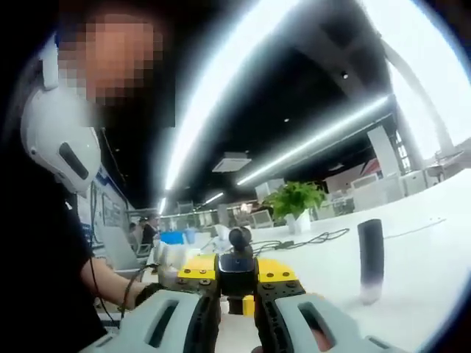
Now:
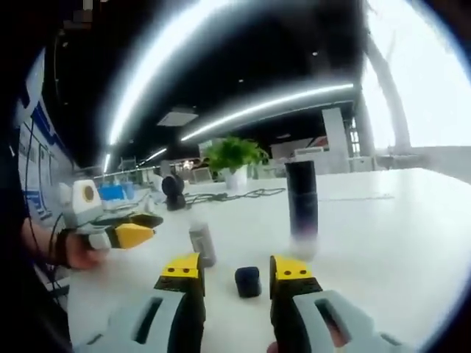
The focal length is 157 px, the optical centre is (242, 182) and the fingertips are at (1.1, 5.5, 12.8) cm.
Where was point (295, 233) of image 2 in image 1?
[365, 283]
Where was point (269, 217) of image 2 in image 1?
[338, 264]
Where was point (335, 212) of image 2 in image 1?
[397, 250]
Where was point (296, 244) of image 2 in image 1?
[365, 292]
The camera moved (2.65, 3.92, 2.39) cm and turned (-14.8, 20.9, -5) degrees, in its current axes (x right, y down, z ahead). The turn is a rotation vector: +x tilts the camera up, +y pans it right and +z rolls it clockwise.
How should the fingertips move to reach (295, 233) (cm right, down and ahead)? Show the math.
Same point in image 1: (365, 283)
Lens distortion: too large to triangulate
Depth: about 17.5 cm
Right of the camera: about 6.4 cm
Down from the camera: about 6.2 cm
From the fingertips = (right, down, depth) - fingertips = (6.4, 6.2, 17.5) - (1.1, 5.5, 12.8) = (5.3, 0.7, 4.7) cm
Between the fingers? no
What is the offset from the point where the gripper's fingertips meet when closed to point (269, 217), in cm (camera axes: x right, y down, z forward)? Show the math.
Same point in image 1: (338, 264)
Lens distortion: too large to triangulate
Depth: about 35.5 cm
Right of the camera: about 6.2 cm
Down from the camera: about 8.2 cm
From the fingertips = (right, down, depth) - fingertips = (6.2, 8.2, 35.5) - (1.1, 5.5, 12.8) = (5.1, 2.7, 22.7) cm
Between the fingers? no
